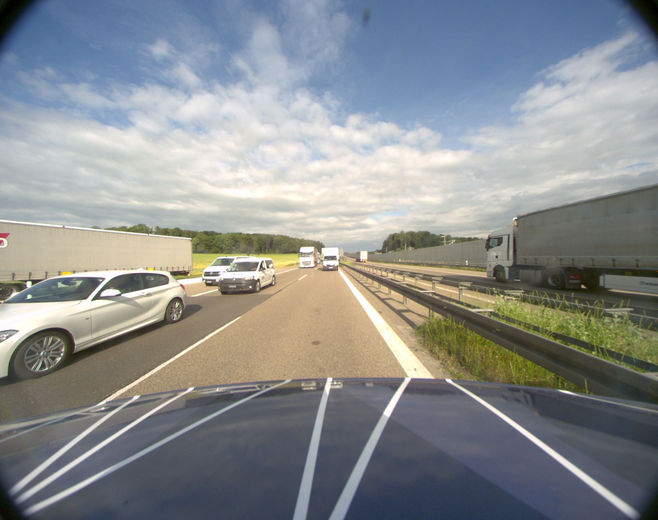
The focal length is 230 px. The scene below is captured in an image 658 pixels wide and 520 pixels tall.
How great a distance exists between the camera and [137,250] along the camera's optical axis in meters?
17.9

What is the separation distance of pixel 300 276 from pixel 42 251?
16.4 meters

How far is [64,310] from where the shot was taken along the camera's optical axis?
378 centimetres

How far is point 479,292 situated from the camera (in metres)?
7.06

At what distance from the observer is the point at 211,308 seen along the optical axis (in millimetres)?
8381

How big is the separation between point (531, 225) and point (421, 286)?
21.8 feet

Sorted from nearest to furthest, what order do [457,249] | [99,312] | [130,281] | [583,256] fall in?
[99,312]
[130,281]
[583,256]
[457,249]

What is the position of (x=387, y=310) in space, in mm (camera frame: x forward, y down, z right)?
(7313, 1503, 1793)

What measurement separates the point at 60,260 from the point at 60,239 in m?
1.24

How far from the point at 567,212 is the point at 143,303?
1612 centimetres

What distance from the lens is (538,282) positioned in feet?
39.4

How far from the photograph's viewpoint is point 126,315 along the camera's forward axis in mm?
4536

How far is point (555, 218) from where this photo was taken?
11076 millimetres

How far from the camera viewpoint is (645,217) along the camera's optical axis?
7.89 meters

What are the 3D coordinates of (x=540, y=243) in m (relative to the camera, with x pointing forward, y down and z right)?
(12.03, -1.01, 10.94)

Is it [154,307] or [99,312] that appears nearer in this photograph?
[99,312]

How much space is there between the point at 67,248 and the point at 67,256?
53 cm

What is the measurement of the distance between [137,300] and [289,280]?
13.7 m

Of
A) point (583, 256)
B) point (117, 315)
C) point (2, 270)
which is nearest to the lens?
point (117, 315)

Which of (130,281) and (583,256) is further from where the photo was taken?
(583,256)

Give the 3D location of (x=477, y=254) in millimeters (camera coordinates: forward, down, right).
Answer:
(39117, -1352, 24943)

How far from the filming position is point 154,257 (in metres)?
19.2

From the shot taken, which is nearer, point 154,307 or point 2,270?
point 154,307
